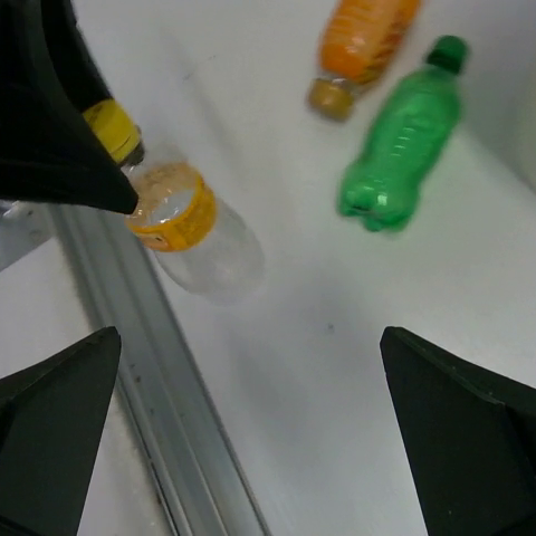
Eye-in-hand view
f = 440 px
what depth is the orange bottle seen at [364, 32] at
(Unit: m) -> Around 0.338m.
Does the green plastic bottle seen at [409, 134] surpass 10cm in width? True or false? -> False
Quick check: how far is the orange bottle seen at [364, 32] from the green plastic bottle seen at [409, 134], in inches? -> 3.5in
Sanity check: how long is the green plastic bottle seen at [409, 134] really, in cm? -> Probably 16.0cm.
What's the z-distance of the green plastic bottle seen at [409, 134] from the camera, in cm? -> 32.6cm.
